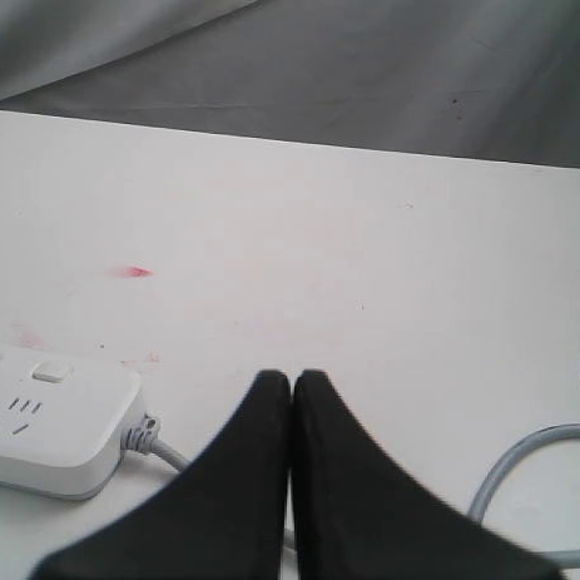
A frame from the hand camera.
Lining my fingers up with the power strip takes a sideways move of 4.9 inches to the left.
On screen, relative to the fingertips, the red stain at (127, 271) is higher.
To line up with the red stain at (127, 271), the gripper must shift left.
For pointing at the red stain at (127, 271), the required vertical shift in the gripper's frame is down.
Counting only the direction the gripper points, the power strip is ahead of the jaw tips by 6.4 inches.
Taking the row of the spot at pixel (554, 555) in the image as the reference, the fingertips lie above it.
